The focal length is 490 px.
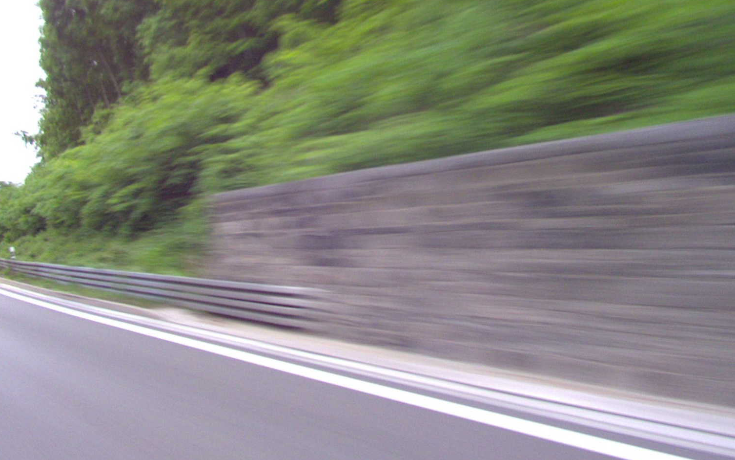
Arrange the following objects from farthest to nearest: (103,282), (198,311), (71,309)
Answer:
(103,282)
(71,309)
(198,311)

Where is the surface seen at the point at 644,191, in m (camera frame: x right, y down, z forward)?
(2.73, -0.36, 5.07)

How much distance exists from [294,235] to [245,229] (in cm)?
156

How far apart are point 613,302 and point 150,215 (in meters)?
17.1

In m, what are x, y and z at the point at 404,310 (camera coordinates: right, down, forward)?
(0.50, 1.07, 6.69)

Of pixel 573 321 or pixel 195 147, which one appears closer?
pixel 573 321

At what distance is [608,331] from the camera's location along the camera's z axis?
16.8ft

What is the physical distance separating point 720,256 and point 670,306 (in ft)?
1.96

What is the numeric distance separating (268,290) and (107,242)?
1555 cm

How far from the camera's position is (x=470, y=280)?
620cm

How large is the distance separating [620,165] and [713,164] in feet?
2.44

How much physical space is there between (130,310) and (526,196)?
362 inches

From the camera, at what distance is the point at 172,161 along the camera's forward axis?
54.3 feet

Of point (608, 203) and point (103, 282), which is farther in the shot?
point (103, 282)

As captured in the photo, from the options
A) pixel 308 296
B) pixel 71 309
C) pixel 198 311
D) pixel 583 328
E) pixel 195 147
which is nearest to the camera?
pixel 583 328

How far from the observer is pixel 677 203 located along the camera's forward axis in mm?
4866

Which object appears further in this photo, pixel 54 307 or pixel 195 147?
pixel 195 147

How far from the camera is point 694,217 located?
481 centimetres

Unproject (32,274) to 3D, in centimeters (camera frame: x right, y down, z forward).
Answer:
(-1438, 186, 1985)

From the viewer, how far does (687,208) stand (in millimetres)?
4820

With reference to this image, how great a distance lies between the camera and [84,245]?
22.3 meters

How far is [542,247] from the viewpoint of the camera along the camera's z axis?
5.67m

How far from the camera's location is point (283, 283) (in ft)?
27.4
